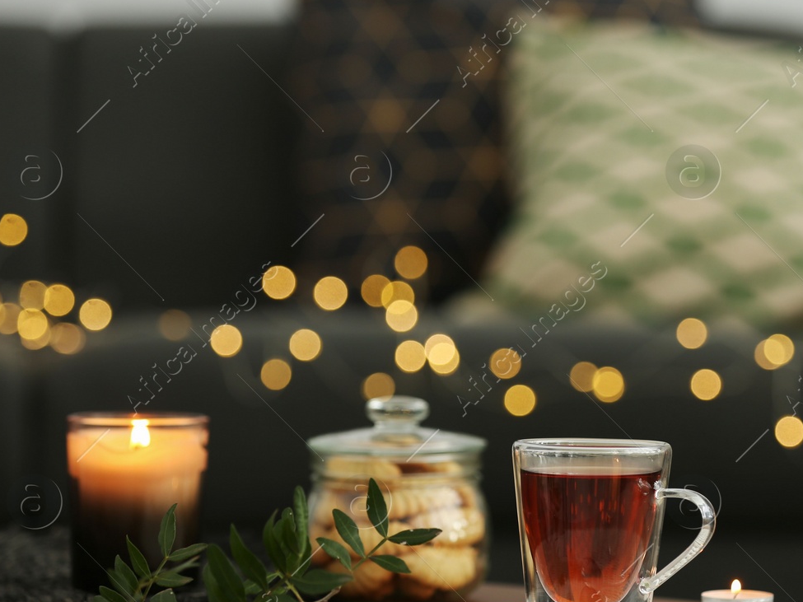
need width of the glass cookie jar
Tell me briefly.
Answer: Looks like 0.4 ft.
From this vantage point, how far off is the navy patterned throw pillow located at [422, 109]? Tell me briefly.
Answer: I'd say 7.0 ft.
